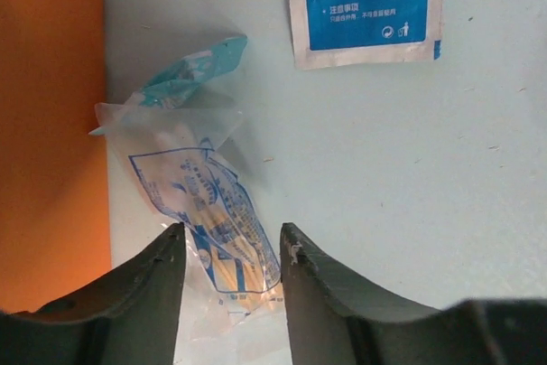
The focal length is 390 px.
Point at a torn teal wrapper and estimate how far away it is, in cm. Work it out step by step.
Pixel: (198, 60)
Opposite edges: (146, 106), (247, 39)
Apparent size = sqrt((247 - 146)^2 + (106 - 39)^2) = 121 px
True size: about 4.6 cm
Distance = focal length * true size / apparent size = 390 * 4.6 / 121 = 14.8 cm
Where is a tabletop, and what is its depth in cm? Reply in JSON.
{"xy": [500, 192], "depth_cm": 13.8}
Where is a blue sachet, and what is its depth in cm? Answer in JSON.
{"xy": [366, 12], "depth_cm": 12.6}
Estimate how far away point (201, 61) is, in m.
0.146
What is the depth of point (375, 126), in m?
0.144
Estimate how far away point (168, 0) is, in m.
0.150
